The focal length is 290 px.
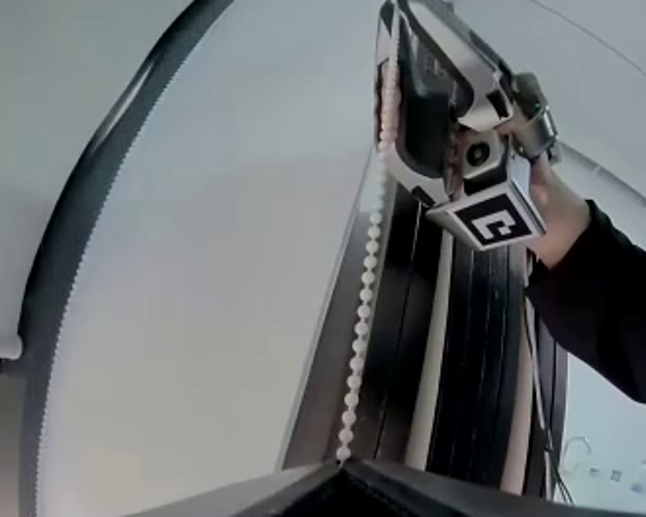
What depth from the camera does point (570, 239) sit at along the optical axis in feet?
0.673

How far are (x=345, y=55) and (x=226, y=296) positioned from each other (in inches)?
12.25

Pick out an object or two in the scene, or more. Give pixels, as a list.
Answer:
- bead chain (367,292)

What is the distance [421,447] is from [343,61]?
0.455 m

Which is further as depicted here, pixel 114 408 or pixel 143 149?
pixel 143 149

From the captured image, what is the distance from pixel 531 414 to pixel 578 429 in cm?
137.8

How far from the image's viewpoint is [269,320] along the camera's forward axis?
0.782 feet

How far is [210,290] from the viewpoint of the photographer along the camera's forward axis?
0.245m

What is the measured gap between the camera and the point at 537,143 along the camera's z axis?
0.190 m

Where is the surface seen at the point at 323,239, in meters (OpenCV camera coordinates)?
(0.001, -0.017, 0.263)

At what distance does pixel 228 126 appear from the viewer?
29.9 centimetres

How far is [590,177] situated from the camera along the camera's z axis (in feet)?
5.278

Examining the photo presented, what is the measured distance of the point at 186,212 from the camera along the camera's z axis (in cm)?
26.8

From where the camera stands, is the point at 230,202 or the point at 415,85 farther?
the point at 230,202

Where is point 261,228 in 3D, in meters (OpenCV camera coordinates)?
(-0.054, -0.028, 0.263)

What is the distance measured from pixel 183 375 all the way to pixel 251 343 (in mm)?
66

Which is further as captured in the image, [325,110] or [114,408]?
[325,110]

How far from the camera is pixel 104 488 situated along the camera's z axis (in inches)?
7.26
